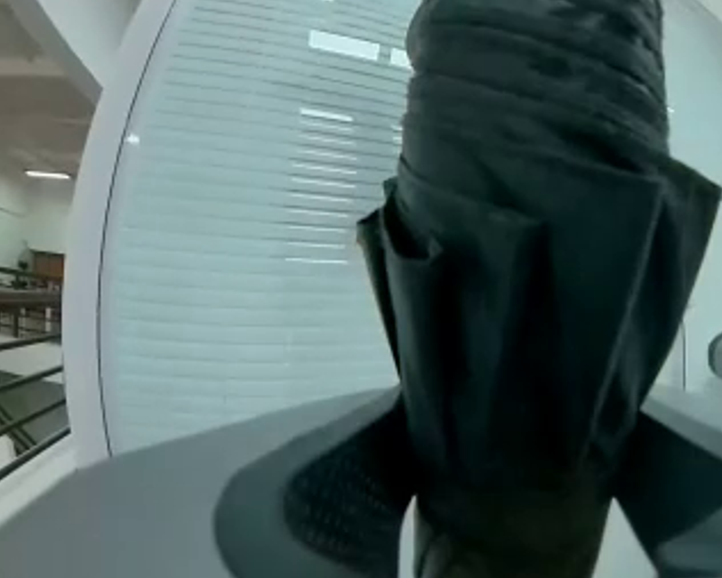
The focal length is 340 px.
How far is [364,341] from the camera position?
0.48 m

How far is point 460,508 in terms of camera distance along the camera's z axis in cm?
8.6

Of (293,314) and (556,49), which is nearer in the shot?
(556,49)

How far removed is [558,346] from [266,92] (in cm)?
52.1

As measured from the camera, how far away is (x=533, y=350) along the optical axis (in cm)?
6.0

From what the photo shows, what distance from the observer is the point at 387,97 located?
0.48 m

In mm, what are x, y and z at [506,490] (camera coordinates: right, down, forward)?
(31, 50, 76)

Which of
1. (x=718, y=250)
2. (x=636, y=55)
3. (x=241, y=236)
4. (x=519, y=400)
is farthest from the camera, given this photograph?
(x=718, y=250)

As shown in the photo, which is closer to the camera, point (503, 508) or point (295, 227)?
point (503, 508)

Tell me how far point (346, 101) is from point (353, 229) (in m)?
0.19

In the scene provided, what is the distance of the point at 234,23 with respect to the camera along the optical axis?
0.45 metres

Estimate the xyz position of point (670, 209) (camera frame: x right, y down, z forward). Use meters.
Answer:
(0.053, -0.012, 0.042)

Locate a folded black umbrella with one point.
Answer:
(526, 270)

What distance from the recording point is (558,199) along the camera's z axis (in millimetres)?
48

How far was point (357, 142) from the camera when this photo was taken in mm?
478

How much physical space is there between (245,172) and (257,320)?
0.19 meters

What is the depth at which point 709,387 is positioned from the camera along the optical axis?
0.56 metres
